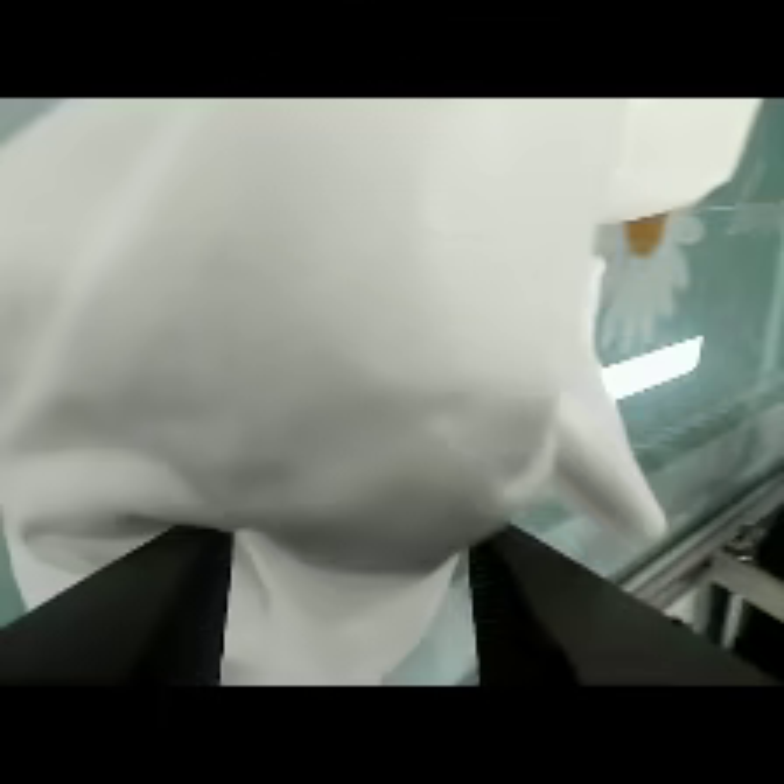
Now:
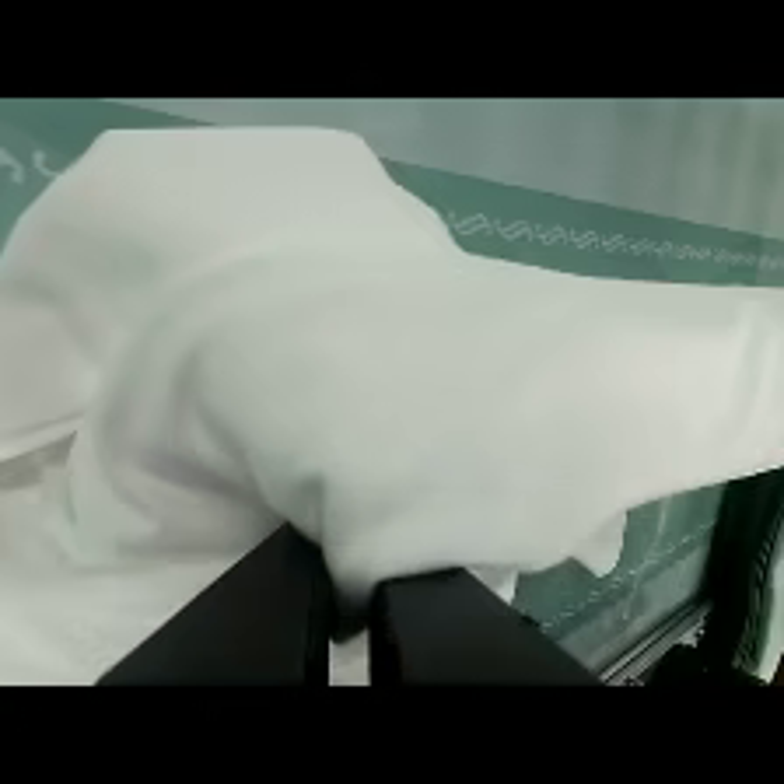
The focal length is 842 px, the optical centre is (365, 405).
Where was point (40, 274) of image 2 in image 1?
out of view
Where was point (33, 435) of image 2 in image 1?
out of view
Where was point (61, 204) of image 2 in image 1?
out of view
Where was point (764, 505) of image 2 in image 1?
out of view
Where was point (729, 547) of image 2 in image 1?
out of view
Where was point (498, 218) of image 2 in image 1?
out of view
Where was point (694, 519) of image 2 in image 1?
out of view
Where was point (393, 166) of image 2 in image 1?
out of view
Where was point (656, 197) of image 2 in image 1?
out of view
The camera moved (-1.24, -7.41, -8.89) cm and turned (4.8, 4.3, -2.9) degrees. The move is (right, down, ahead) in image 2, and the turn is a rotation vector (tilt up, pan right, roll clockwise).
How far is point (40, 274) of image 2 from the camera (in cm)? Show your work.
Match in image 1: out of view, so can't triangulate
Estimated depth: about 20.8 cm
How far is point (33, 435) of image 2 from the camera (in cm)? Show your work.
Match in image 1: out of view, so can't triangulate
Estimated depth: about 21.1 cm
